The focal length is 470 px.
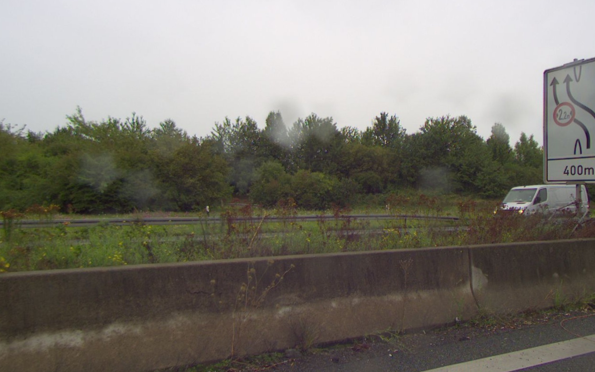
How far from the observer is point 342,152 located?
63863 mm

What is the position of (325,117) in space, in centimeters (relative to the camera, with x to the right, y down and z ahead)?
(419, -988, 6999)

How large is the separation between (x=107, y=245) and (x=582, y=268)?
592 centimetres

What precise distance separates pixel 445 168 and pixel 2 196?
163 ft

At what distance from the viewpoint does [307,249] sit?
4.89 m

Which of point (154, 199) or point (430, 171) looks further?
point (430, 171)

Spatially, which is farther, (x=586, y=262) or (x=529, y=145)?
(x=529, y=145)

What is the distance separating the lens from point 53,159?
33341mm

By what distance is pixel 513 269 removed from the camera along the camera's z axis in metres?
5.67

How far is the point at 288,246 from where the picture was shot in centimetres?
475

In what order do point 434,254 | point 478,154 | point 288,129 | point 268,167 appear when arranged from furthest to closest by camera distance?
point 288,129 > point 478,154 > point 268,167 > point 434,254

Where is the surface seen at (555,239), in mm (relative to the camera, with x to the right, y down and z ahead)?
(3409, 685, 6145)

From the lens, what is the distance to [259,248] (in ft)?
15.7

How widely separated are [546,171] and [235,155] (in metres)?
61.6

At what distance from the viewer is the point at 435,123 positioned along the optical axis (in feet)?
212

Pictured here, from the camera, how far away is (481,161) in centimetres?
6131

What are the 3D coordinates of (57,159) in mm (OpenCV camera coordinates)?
(-16542, -1749, 32352)

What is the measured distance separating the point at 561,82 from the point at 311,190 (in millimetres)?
32773

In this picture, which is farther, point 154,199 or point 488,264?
point 154,199

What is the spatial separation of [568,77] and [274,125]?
60.0 meters

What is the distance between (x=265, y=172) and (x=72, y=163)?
16175mm

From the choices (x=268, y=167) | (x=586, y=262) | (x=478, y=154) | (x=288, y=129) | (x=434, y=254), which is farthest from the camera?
(x=288, y=129)

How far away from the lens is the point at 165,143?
121ft
